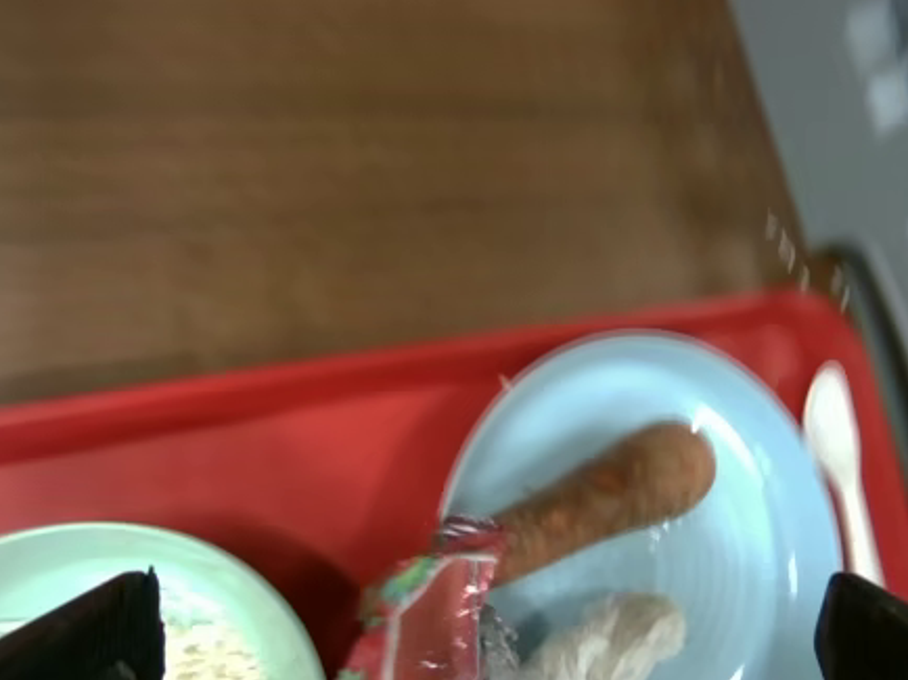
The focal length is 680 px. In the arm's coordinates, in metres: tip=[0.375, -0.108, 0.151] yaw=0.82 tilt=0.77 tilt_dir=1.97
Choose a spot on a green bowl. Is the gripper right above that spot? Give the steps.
Green bowl: at (13, 576)
Going straight down, the gripper lands at: (327, 558)
Gap right in the picture ≈ -0.086 m
Gap up in the picture ≈ -0.004 m
Picture right, in the arm's axes = (cos(yaw), sin(yaw)) = (cos(0.82), sin(0.82)) = (0.682, 0.731)
Picture up, in the arm's axes = (-sin(yaw), cos(yaw)) = (-0.731, 0.682)
Move = gap right × picture right + gap up × picture up = -0.086 × (0.682, 0.731) + (-0.004) × (-0.731, 0.682) = (-0.056, -0.066) m
Target = tip + move = (0.375, -0.108) + (-0.056, -0.066) = (0.319, -0.174) m
Distance to move = √((-0.056)² + (-0.066)²) = 0.087 m
Lined up (within 0.02 m)? 0.087 ≥ 0.02, so no
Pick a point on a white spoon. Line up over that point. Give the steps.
White spoon: at (831, 417)
Going straight down, the gripper lands at: (327, 558)
Gap right in the picture ≈ 0.230 m
Gap up in the picture ≈ 0.063 m
Picture right, in the arm's axes = (cos(yaw), sin(yaw)) = (cos(0.82), sin(0.82)) = (0.682, 0.731)
Picture up, in the arm's axes = (-sin(yaw), cos(yaw)) = (-0.731, 0.682)
Move = gap right × picture right + gap up × picture up = 0.230 × (0.682, 0.731) + 0.063 × (-0.731, 0.682) = (0.111, 0.211) m
Target = tip + move = (0.375, -0.108) + (0.111, 0.211) = (0.486, 0.103) m
Distance to move = √(0.111² + 0.211²) = 0.238 m
Lined up before the move (within 0.02 m)? 0.238 ≥ 0.02, so no
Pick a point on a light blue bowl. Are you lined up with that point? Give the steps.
Light blue bowl: at (741, 561)
Going straight down, the gripper lands at: (327, 558)
Gap right in the picture ≈ 0.178 m
Gap up in the picture ≈ -0.003 m
Picture right, in the arm's axes = (cos(yaw), sin(yaw)) = (cos(0.82), sin(0.82)) = (0.682, 0.731)
Picture up, in the arm's axes = (-sin(yaw), cos(yaw)) = (-0.731, 0.682)
Move = gap right × picture right + gap up × picture up = 0.178 × (0.682, 0.731) + (-0.003) × (-0.731, 0.682) = (0.124, 0.128) m
Target = tip + move = (0.375, -0.108) + (0.124, 0.128) = (0.499, 0.020) m
Distance to move = √(0.124² + 0.128²) = 0.178 m
Lined up (within 0.02 m)? 0.178 ≥ 0.02, so no
